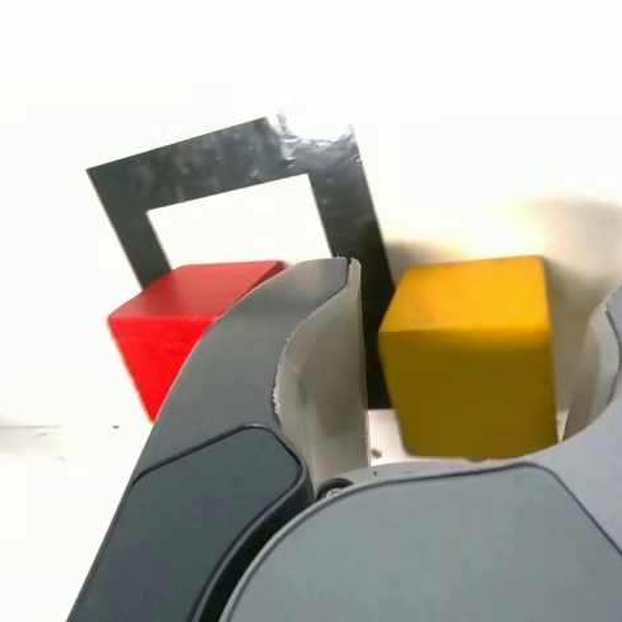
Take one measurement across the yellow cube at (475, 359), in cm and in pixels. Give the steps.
Actual size ≈ 3.9 cm
Edges: (384, 368), (550, 353)
Size in pixels = √((550 − 384)² + (368 − 353)²) = 167 px
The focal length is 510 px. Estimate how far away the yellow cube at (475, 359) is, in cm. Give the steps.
Depth = focal length × actual size / size in pixels = 510 × 3.9 / 167 = 11.9 cm
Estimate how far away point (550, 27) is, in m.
0.12
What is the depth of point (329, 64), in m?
0.14
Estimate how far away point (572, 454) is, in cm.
6.2
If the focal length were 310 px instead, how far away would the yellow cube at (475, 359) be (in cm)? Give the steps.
Depth = focal length × actual size / size in pixels = 310 × 3.9 / 167 = 7.2 cm
